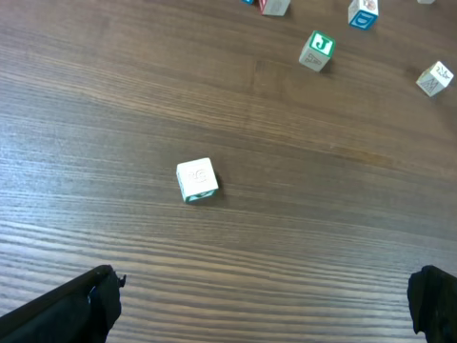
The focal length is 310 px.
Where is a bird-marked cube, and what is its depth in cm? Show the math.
Location: (435, 79)
Edge pixels: (426, 70), (444, 88)
Size in the image = sqrt((444 - 426)^2 + (88 - 70)^2) = 25 px
True size: about 3.4 cm
Distance = focal length * true size / size in the image = 310 * 3.4 / 25 = 42.2 cm
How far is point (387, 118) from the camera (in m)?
0.406
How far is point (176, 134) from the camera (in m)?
0.310
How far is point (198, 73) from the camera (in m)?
0.338
